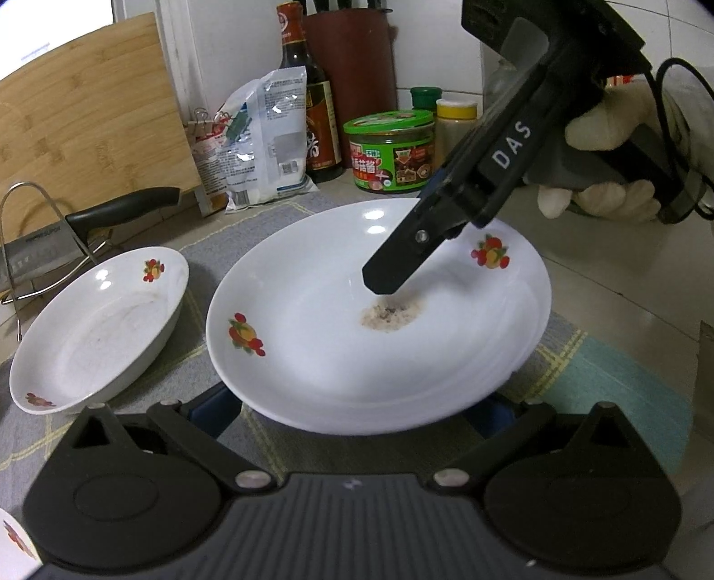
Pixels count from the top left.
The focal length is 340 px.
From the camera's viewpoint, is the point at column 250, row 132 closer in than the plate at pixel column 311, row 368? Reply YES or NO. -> NO
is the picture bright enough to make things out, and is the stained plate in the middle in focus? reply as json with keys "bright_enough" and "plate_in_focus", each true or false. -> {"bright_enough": true, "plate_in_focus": true}
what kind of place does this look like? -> it looks like a kitchen counter, with a knife, a cutting board and some jars around.
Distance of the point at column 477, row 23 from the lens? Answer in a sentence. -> The depth is 14.6 centimeters.
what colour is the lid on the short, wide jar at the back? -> the lid on the jar is green.
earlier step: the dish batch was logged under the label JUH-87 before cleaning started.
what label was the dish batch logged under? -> it was JUH-87
